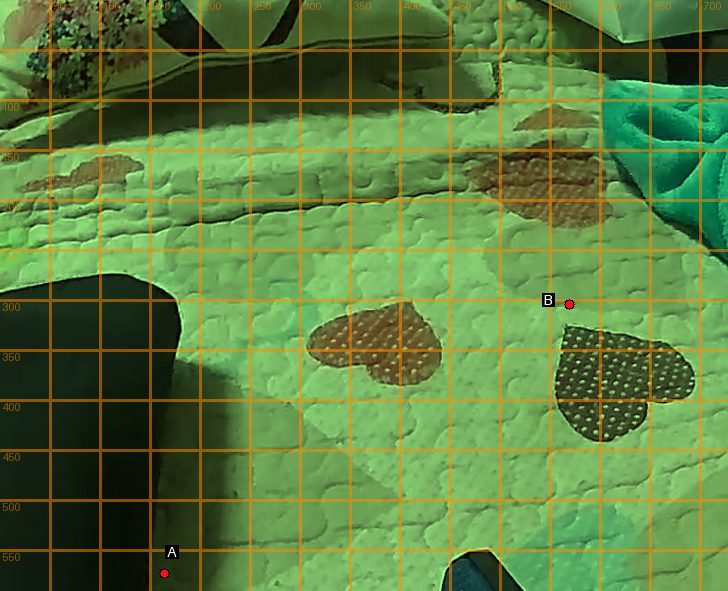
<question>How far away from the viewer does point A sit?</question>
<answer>roughly 21.6cm</answer>
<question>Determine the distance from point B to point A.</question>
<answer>roughly 24.2cm</answer>
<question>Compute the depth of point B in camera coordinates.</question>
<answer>roughly 34.5cm</answer>
